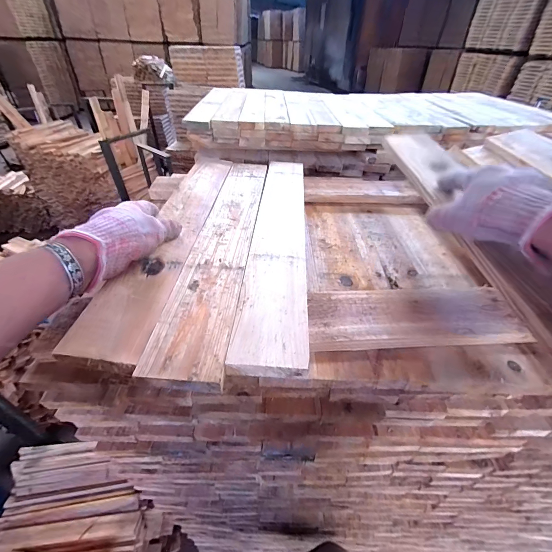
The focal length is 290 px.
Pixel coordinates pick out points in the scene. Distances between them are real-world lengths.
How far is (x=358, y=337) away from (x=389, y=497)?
490mm

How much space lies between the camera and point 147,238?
1.031ft

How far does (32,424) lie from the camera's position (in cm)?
117.9

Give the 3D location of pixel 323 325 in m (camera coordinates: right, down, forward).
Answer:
(0.050, 0.051, 0.297)

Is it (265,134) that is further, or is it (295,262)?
(265,134)

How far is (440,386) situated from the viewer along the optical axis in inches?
10.87

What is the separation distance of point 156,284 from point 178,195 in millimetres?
217

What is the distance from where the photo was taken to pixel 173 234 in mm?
373

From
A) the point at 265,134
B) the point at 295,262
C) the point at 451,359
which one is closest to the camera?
the point at 451,359

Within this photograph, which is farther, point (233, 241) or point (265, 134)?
point (265, 134)

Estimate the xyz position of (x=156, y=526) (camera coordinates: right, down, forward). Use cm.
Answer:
(-48.0, 100.9, 115.2)

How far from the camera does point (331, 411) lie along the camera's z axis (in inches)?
12.46

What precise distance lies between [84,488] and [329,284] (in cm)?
141.1

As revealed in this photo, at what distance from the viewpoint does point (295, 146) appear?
704 mm

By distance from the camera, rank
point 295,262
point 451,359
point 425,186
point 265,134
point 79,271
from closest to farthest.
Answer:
point 79,271 < point 451,359 < point 295,262 < point 425,186 < point 265,134

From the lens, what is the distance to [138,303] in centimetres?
28.8

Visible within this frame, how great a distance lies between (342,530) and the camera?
0.697 metres

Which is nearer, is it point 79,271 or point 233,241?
point 79,271

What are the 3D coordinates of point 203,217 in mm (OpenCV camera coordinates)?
(-110, -89, 432)

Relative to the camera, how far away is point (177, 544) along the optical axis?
55.28 inches

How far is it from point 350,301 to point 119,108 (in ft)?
8.733

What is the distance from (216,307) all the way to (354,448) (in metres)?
0.280

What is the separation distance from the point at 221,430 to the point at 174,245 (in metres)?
0.241
